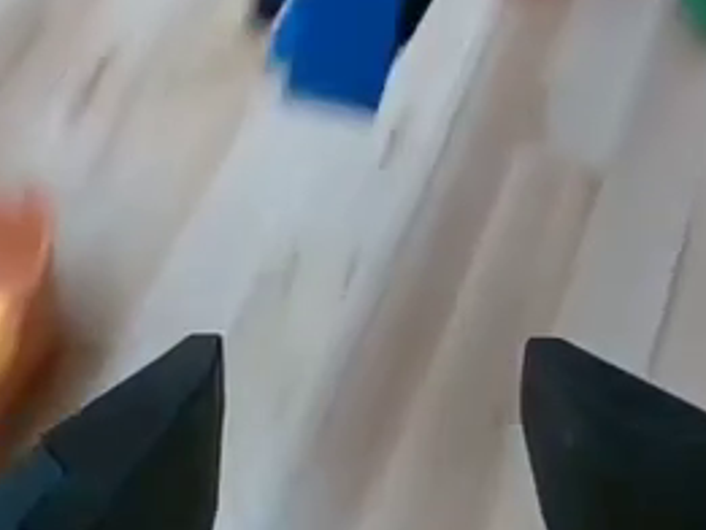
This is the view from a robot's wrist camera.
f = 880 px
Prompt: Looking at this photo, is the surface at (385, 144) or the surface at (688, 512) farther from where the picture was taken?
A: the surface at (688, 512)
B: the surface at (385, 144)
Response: B

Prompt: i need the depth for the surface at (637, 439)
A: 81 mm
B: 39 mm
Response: A

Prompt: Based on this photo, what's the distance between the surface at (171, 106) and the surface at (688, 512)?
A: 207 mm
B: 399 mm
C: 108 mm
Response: B

